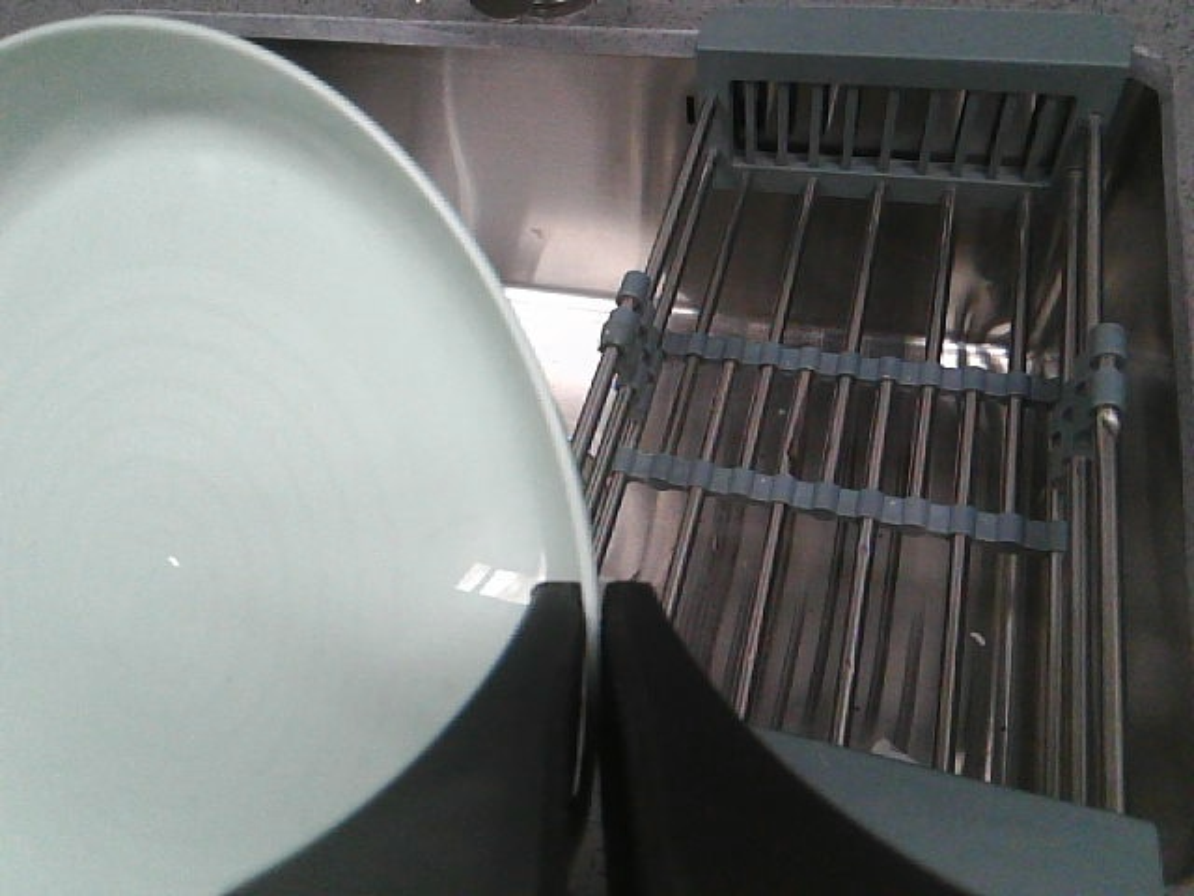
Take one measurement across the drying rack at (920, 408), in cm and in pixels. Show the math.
Physical size ~ 19.2 cm
Endpoints: (585, 406), (1120, 410)
Size in pixels = sqrt((1120 - 585)**2 + (410 - 406)**2) = 535 px
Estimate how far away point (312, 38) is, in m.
0.55
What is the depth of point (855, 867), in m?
0.06
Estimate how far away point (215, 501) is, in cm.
15.7
